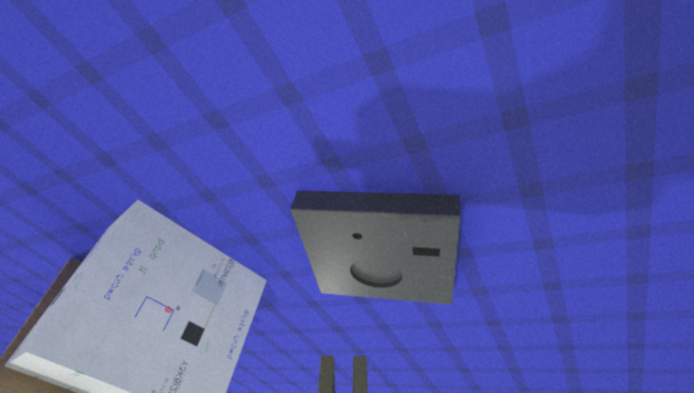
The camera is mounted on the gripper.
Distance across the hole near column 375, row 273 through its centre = 3.1 centimetres
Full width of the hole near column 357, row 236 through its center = 0.6 centimetres
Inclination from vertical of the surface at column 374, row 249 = 90 deg
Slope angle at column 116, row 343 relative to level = 90 deg
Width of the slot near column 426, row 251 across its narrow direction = 0.7 centimetres
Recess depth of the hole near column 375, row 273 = 0.3 centimetres
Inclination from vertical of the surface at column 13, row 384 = 39 deg
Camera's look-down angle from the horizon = 42 deg
